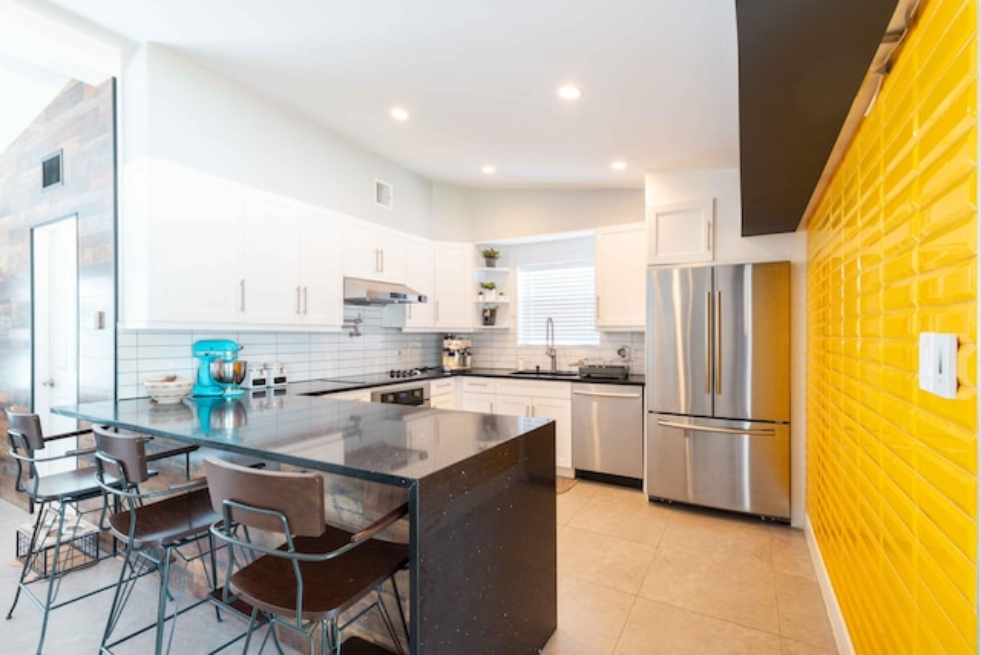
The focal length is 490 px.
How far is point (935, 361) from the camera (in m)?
0.969
